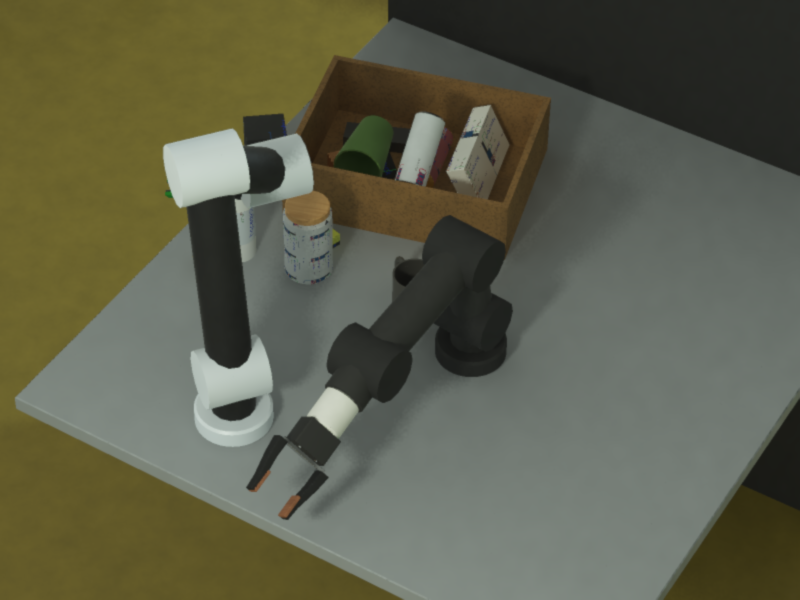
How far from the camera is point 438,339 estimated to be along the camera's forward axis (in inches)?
154.92

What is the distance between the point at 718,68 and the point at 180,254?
99.5cm

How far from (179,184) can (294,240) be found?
19.89 inches

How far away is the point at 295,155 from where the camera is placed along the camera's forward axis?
3.755 metres

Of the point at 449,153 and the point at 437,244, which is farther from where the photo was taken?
the point at 449,153

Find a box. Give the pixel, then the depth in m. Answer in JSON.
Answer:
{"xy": [478, 154], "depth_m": 4.190}

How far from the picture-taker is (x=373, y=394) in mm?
3639

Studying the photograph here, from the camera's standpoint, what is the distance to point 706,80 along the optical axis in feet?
13.975

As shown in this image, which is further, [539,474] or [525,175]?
[525,175]

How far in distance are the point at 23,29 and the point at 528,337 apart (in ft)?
7.647

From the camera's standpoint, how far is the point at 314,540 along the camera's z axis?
367.8cm

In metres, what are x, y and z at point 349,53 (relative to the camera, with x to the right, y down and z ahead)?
(-0.122, -0.597, 5.842)

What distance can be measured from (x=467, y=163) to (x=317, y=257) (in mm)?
326

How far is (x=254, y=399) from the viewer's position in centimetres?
380.4

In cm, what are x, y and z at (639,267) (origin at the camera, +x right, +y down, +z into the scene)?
(40.8, -5.5, 411.1)

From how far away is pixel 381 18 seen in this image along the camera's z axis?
19.489 ft

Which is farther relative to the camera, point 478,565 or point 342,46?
point 342,46

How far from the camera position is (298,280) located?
4062 millimetres

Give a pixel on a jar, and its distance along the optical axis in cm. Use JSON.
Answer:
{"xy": [308, 238], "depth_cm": 398.9}
